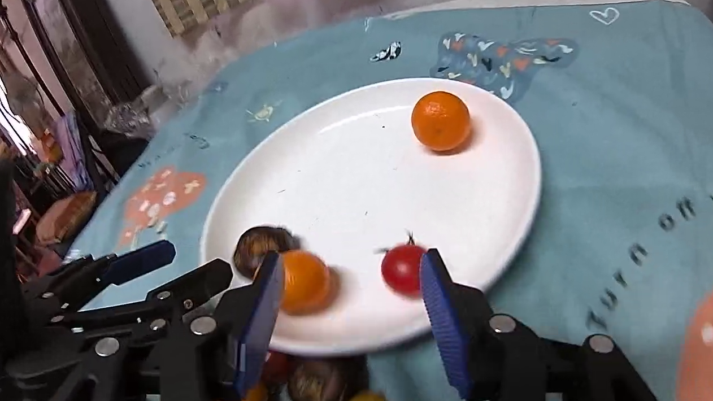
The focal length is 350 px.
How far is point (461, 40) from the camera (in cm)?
34.0
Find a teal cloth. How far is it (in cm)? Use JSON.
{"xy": [649, 116], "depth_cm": 17.9}
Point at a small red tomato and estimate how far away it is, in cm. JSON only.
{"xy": [401, 261], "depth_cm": 17.9}
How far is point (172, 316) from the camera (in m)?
0.136
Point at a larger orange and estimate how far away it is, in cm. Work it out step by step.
Position in the image: (442, 124)
Edges: (433, 92), (448, 150)
Apparent size = √((448 − 433)² + (150 − 92)²) = 60 px
Real size ≈ 4.6 cm
Distance = focal length × real size / apparent size = 350 × 4.6 / 60 = 26.8 cm
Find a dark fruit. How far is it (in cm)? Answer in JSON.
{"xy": [263, 239], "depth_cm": 23.0}
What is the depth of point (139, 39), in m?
1.333
